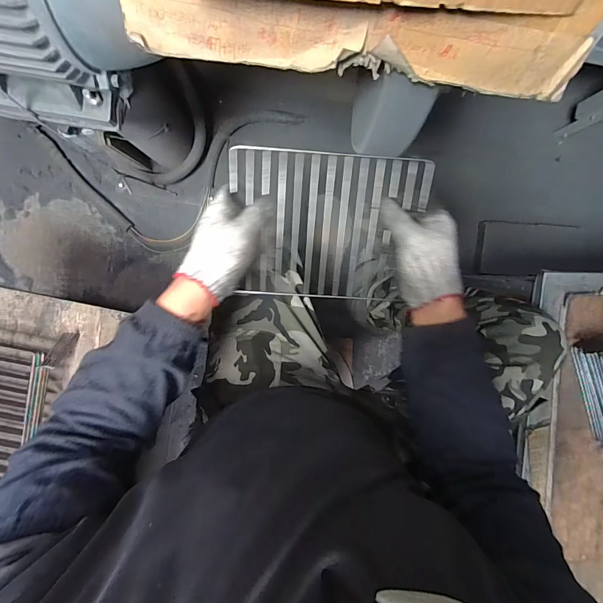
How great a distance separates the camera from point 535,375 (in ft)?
1.59

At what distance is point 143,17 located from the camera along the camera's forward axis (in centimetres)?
25.4

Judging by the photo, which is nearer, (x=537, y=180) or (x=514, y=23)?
(x=514, y=23)

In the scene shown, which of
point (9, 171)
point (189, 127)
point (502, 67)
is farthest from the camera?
point (9, 171)

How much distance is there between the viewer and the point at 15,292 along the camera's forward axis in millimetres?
492

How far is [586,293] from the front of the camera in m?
0.56

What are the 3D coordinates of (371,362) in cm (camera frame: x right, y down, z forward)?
(22.0, 19.2, 105.3)

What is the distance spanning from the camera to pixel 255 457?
314 mm

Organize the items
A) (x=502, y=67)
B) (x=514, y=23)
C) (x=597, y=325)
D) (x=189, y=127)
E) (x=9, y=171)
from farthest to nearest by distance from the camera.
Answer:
(x=9, y=171)
(x=189, y=127)
(x=597, y=325)
(x=502, y=67)
(x=514, y=23)

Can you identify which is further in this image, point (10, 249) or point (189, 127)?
point (10, 249)

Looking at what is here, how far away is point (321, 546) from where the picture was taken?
24.4cm

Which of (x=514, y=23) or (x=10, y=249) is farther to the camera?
(x=10, y=249)

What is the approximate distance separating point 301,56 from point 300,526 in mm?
371

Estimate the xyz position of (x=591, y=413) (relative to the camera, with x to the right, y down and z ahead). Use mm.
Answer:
(497, 193, 573)

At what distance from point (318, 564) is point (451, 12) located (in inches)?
16.02

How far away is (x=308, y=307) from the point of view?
615 millimetres

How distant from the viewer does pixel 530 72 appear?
0.28 meters

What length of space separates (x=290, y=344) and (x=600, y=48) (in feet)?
2.80

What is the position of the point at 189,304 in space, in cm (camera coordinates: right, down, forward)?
(-12.6, 0.4, 37.6)

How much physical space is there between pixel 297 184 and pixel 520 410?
1.506 ft

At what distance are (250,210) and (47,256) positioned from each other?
0.88 meters

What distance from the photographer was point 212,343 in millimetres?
588

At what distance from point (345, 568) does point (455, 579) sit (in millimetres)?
87
